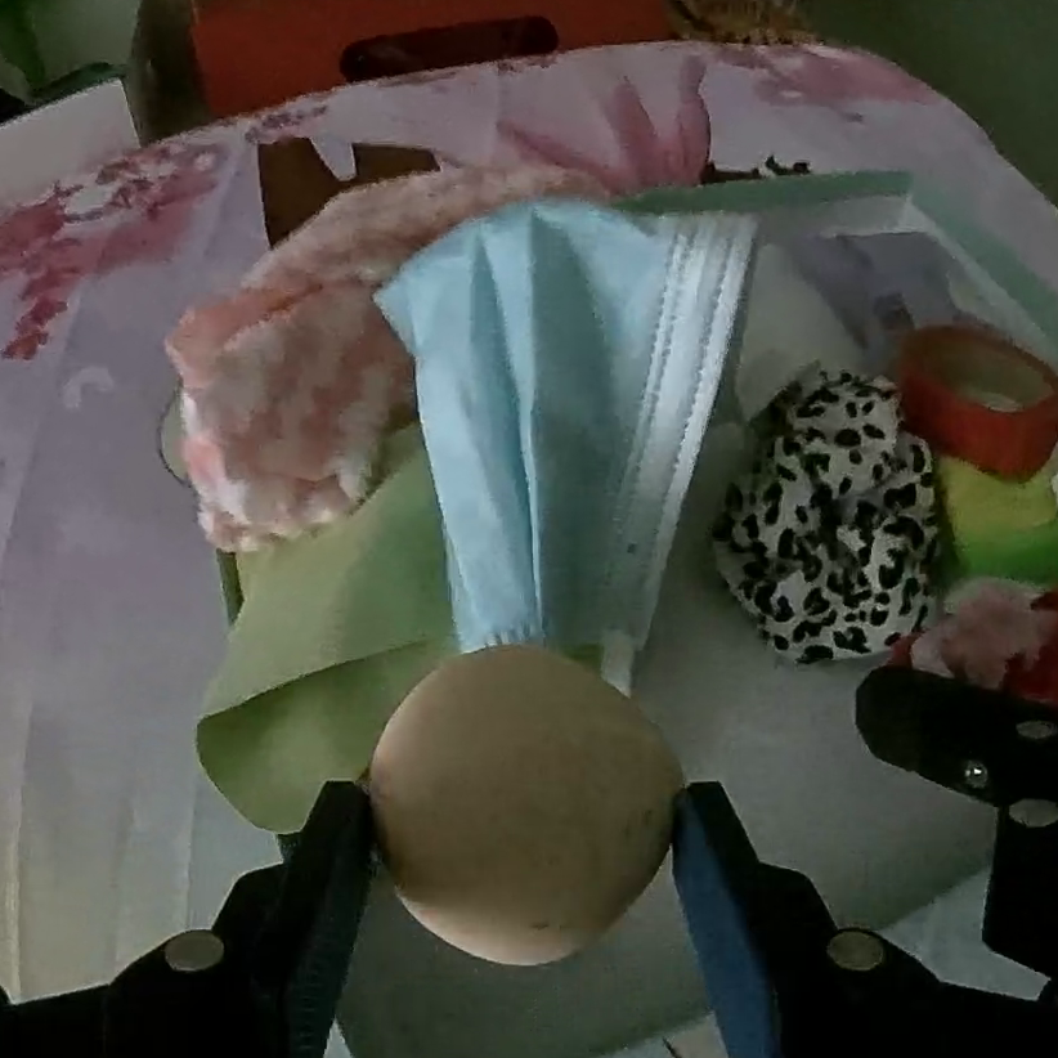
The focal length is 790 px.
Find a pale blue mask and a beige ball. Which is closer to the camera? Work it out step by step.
Pale blue mask: at (566, 334), depth ≈ 13.2 cm
Beige ball: at (523, 787), depth ≈ 11.1 cm
Depths: 11.1 < 13.2
Closer to the camera: beige ball
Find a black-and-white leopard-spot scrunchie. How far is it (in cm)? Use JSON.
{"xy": [824, 537], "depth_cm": 17.9}
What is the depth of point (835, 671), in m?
0.19
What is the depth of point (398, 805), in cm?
11.3
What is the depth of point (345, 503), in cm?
15.8
